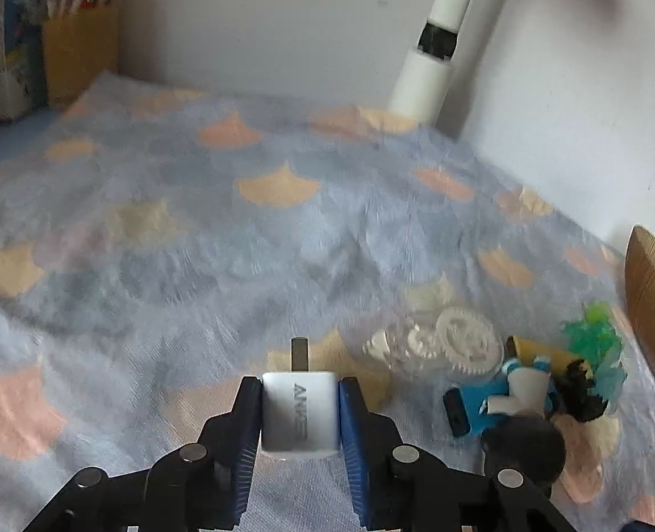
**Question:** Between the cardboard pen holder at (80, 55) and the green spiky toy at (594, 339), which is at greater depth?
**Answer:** the cardboard pen holder

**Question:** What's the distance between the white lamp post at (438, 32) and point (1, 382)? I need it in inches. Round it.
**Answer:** 15 in

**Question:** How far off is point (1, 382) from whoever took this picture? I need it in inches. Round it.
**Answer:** 4 in

